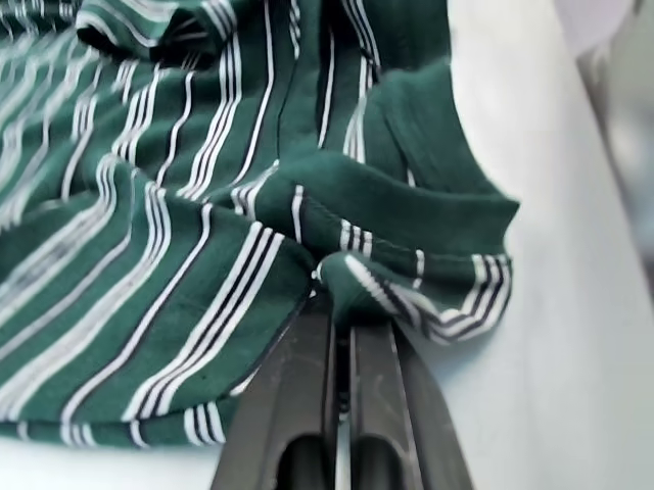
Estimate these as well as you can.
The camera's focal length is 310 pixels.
Q1. What's the z-distance of the point at (148, 357) from the camera, in cm? No need to be exact. Format: JSON
A1. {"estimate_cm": 12}

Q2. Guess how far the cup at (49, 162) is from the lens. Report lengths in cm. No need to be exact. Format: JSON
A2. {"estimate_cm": null}

Q3. Find the T-shirt. Give the pixel, then the depth in cm. Format: JSON
A3. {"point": [154, 205], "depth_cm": 13}

